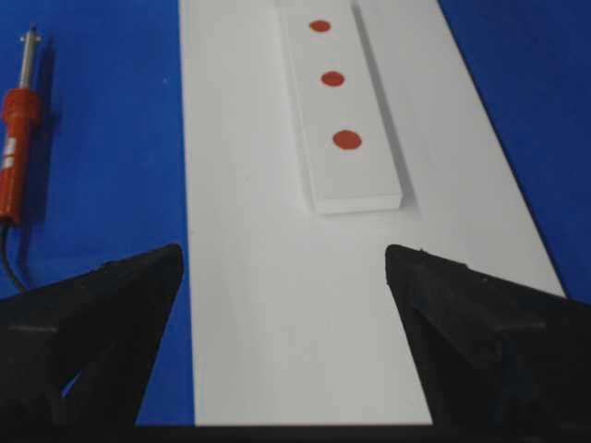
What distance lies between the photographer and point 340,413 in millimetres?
312

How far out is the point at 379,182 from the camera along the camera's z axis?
0.384m

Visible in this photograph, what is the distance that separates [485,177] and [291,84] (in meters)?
0.162

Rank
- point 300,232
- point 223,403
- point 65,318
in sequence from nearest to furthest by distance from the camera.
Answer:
1. point 65,318
2. point 223,403
3. point 300,232

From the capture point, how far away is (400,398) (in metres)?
0.317

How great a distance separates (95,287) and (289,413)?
222mm

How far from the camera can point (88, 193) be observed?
40.0 centimetres

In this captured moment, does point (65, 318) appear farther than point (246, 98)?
No

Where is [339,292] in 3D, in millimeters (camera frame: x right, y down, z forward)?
(28, 37, 355)

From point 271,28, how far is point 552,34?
0.234 metres

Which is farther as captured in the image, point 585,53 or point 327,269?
point 585,53

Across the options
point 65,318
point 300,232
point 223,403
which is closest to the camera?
point 65,318

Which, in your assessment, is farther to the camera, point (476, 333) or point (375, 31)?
point (375, 31)

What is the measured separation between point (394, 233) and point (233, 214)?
104 mm

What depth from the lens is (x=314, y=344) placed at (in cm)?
33.5

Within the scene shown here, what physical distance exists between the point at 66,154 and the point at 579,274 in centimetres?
34.7

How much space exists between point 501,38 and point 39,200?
38.2 cm

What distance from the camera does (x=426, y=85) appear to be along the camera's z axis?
463mm

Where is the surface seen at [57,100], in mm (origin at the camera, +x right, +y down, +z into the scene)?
(-177, -98, 453)

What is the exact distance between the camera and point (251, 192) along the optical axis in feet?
1.311

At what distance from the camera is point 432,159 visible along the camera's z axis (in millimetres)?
418

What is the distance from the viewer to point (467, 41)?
49.5 centimetres

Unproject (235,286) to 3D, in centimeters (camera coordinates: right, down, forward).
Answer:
(-3.3, 3.4, 35.7)
